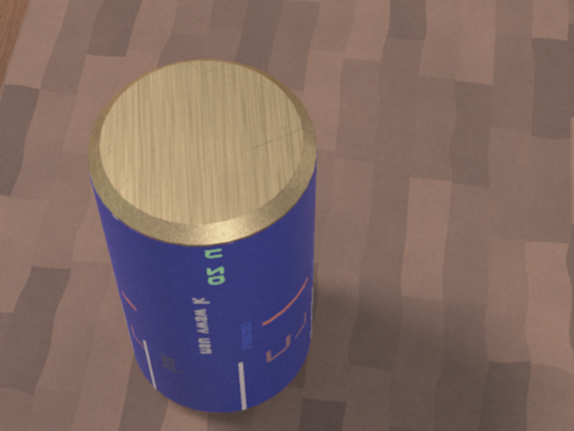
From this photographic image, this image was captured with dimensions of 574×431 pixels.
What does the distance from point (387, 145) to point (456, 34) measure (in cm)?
6.9

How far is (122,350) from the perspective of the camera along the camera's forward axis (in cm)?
43.7

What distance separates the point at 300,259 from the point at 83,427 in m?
0.115

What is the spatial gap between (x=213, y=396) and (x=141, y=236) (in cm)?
9.8

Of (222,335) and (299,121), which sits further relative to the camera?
(222,335)

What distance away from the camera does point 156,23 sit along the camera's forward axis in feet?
1.719

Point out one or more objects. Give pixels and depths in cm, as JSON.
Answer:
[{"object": "can", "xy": [210, 229], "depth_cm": 32.2}]

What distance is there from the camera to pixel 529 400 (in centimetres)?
42.5

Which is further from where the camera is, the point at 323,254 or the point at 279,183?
the point at 323,254

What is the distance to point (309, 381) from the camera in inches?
16.92

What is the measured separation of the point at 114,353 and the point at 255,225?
133 millimetres

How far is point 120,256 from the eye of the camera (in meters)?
0.350

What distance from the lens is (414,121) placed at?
0.494 m

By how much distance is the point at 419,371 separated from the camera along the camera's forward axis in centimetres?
43.2

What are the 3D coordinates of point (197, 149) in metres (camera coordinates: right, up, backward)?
(-0.025, 0.019, -0.335)

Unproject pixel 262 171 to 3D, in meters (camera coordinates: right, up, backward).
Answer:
(-0.007, 0.012, -0.331)

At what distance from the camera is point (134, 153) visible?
335 millimetres
